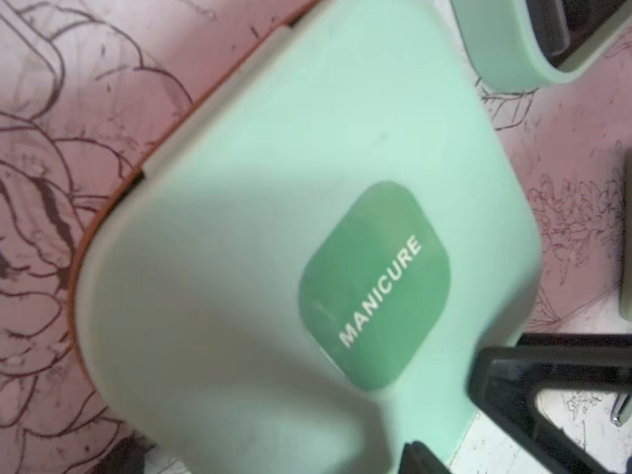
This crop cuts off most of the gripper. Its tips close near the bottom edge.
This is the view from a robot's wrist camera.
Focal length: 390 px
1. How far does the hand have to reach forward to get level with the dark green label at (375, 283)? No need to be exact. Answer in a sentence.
Along where the gripper points, the separation between its tips and the dark green label at (375, 283) is 1cm.
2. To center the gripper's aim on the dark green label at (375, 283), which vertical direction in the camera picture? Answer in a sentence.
In the camera picture, the jaws need to travel toward the dark green label at (375, 283) by going up.
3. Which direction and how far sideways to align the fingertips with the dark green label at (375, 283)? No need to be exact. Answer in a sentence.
Measured sideways from the fingers, the position of the dark green label at (375, 283) is 2cm to the right.
